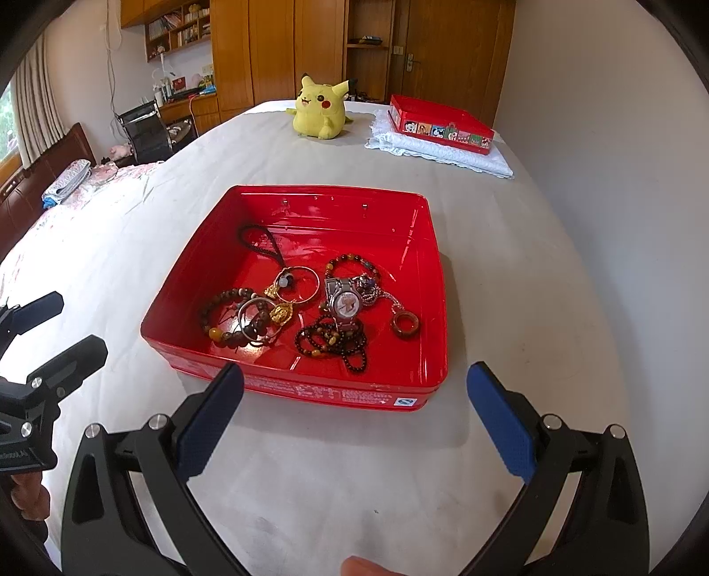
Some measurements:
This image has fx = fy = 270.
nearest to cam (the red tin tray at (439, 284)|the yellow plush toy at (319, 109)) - the red tin tray
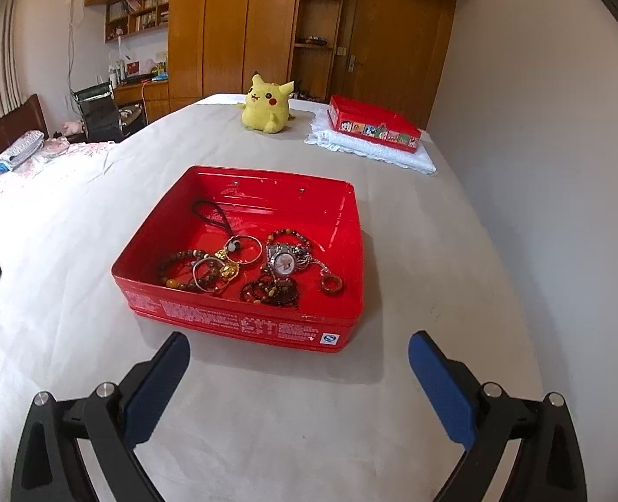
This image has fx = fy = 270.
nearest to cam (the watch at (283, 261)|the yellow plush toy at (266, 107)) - the watch
